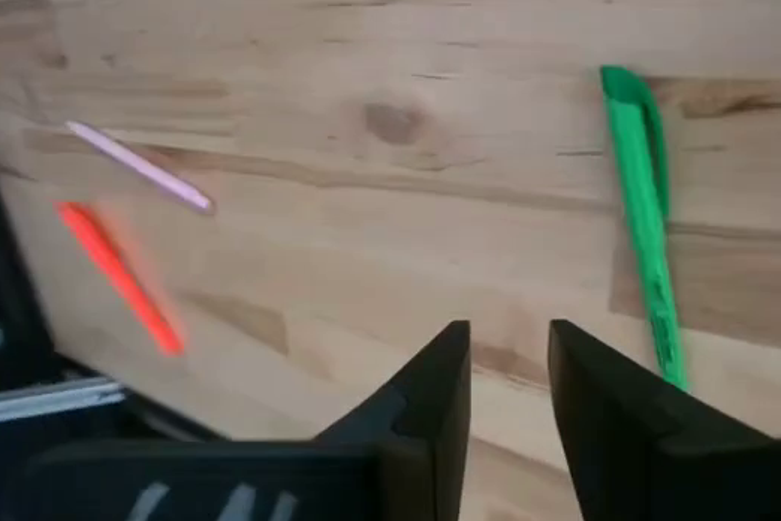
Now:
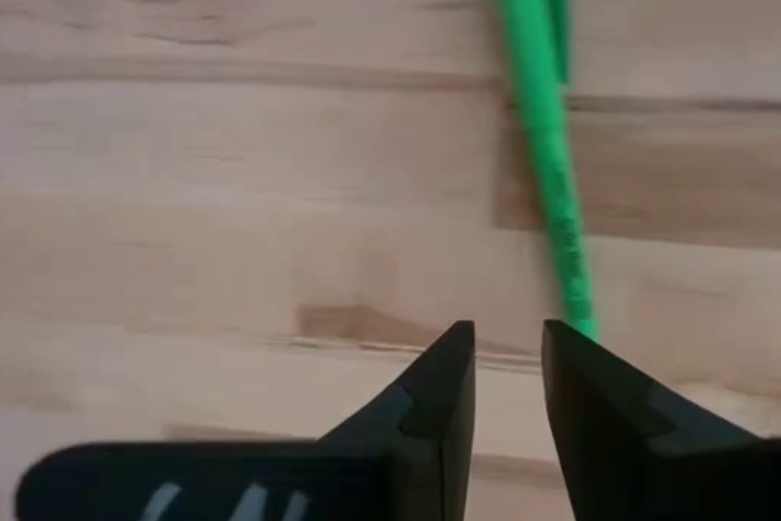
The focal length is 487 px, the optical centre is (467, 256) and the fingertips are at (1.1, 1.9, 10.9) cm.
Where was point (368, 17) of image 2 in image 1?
[529, 159]
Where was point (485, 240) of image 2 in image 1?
[603, 320]
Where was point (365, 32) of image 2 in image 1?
[527, 169]
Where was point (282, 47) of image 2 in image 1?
[472, 175]
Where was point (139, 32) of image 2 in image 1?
[391, 162]
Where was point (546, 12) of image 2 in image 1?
[647, 162]
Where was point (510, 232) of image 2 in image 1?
[621, 317]
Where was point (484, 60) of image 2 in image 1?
[609, 192]
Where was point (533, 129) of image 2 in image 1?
[638, 247]
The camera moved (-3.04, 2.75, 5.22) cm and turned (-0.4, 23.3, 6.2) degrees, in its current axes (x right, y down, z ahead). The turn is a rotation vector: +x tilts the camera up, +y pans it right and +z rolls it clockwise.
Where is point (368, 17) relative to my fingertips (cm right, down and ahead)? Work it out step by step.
In image 1: (529, 159)
Lens distortion: small
Without the rotation = (529, 159) rotated by (0.4, -23.3, -6.2) degrees = (316, 157)
Shift in y = 157 - 17 = 140 px
Pixels from centre = 157 - 256 = -99 px
Depth = (focal length * move down - pixels from centre * move ahead) / shift = (487 * 2.75 - (-99) * 5.22) / 140 = (1339.25 - (-516.78)) / 140 = 1856.03 / 140 = 13.3 cm
Right of the camera = (x - centre x) * depth / focal length = (368 - 467) * 13.3 / 487 = -2.7 cm
Down from the camera = (y - centre y) * depth / focal length = (17 - 256) * 13.3 / 487 = -6.5 cm
Offset = (right, down, depth) - fingertips = (-2.7, -6.5, 13.3) - (1.1, 1.9, 10.9) = (-3.8, -8.4, 2.4) cm
Between the fingers? no
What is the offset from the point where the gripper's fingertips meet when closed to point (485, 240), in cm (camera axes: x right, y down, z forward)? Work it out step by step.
In image 1: (603, 320)
Lens distortion: small
Without the rotation = (603, 320) rotated by (0.4, -23.3, -6.2) degrees = (407, 311)
Shift in x = 407 - 485 = -78 px
Pixels from centre = 407 - 467 = -60 px
Depth = (focal length * move right - pixels from centre * move ahead) / shift = (487 * (-3.04) - (-60) * 5.22) / (-78) = (-1480.48 - (-313.2)) / (-78) = -1167.28 / (-78) = 15.0 cm
Right of the camera = (x - centre x) * depth / focal length = (485 - 467) * 15.0 / 487 = 0.6 cm
Down from the camera = (y - centre y) * depth / focal length = (240 - 256) * 15.0 / 487 = -0.5 cm
Offset = (right, down, depth) - fingertips = (0.6, -0.5, 15.0) - (1.1, 1.9, 10.9) = (-0.5, -2.4, 4.1) cm
Between the fingers? no
